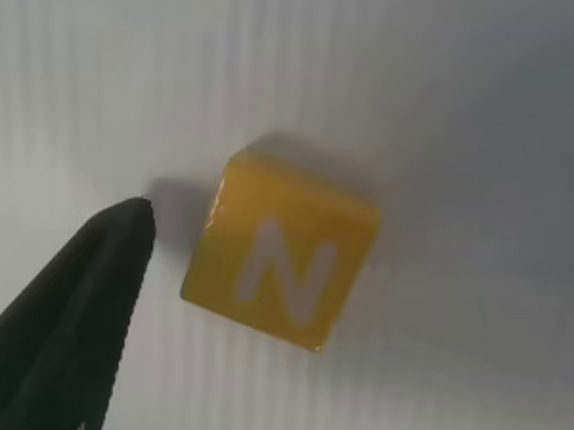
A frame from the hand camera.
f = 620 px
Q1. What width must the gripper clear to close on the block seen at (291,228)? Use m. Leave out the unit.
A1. 0.03

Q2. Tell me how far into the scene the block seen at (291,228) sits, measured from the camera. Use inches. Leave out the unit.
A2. 4

